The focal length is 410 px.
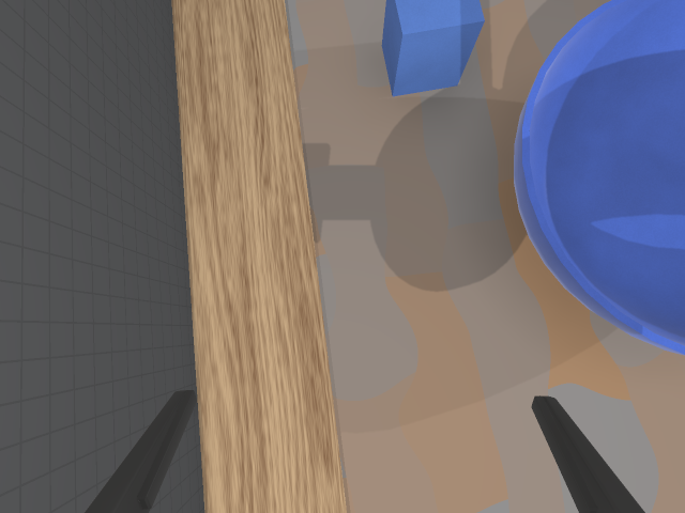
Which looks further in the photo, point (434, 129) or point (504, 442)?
point (434, 129)

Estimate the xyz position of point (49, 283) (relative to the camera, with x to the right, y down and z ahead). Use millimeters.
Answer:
(-349, 33, 490)

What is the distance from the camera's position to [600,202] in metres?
0.222

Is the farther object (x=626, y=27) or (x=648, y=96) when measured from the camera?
(x=648, y=96)

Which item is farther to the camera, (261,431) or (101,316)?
(261,431)

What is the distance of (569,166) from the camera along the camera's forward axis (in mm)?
225

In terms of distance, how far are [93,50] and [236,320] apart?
558 millimetres

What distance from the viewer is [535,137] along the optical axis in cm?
20.8

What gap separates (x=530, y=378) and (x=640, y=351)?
2.32 inches

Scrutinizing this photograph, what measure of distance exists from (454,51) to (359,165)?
75mm

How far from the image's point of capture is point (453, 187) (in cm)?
23.0

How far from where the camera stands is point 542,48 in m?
0.243

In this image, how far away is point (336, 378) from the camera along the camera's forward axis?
0.699 ft

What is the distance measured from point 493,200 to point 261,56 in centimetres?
96.7

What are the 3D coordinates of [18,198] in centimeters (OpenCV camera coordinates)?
(-36.2, -6.5, 46.0)

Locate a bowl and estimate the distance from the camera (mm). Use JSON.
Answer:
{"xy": [612, 167], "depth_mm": 225}

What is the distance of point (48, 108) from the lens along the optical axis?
0.530 m

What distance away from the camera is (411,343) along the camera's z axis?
215mm

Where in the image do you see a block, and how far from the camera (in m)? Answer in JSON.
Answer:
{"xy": [428, 42], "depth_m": 0.198}
